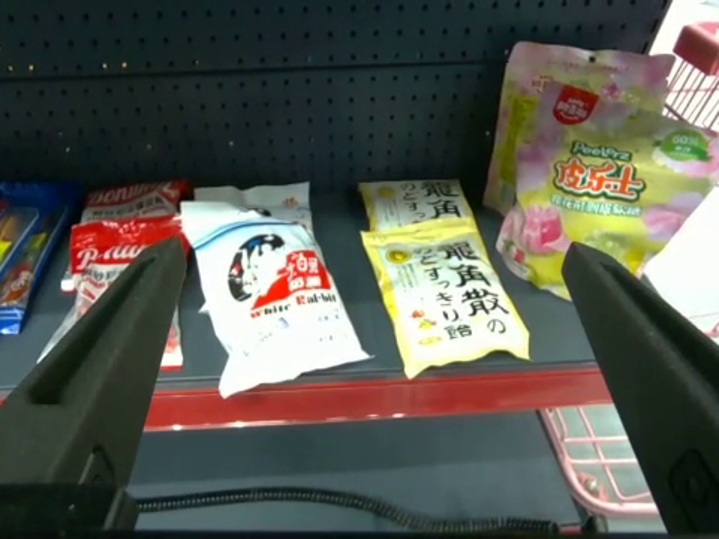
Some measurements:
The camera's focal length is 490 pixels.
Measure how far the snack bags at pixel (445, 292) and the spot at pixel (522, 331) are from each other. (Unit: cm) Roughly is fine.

around 8 cm

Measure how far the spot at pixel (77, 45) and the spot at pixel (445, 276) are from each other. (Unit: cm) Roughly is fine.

around 44 cm

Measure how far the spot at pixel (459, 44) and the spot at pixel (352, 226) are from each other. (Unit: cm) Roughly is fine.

around 23 cm

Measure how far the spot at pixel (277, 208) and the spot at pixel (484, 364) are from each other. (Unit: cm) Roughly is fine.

around 29 cm

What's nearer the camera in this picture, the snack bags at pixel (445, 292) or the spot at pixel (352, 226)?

the snack bags at pixel (445, 292)

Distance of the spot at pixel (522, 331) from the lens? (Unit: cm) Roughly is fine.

around 48 cm

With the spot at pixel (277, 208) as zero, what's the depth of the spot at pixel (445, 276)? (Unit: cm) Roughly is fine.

around -8 cm

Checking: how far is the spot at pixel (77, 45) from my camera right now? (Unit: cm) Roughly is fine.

around 49 cm

